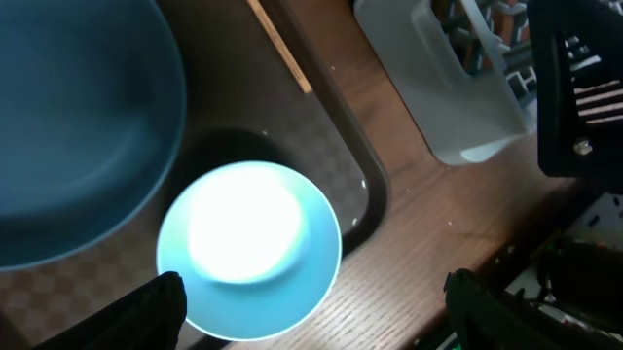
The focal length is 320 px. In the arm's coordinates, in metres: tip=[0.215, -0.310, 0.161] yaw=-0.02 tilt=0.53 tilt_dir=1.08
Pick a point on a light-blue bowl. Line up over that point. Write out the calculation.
Light-blue bowl: pixel (238, 311)
Going straight down, the gripper lands at: (259, 219)
Offset right in the image ~ -0.016 m
Offset up in the image ~ -0.065 m
Image right, in the arm's axes = (cos(yaw), sin(yaw)) = (cos(-0.02), sin(-0.02)) = (1.000, -0.020)
Image up, in the arm's axes = (-sin(yaw), cos(yaw)) = (0.020, 1.000)
Move = offset right * image right + offset up * image up = -0.016 * (1.000, -0.020) + (-0.065) * (0.020, 1.000) = (-0.017, -0.065) m
New position = tip + move = (0.215, -0.310) + (-0.017, -0.065) = (0.198, -0.375) m
Distance to move = sqrt((-0.017)**2 + (-0.065)**2) = 0.067 m
Already lined up (within 0.02 m)? 0.067 >= 0.02, so no
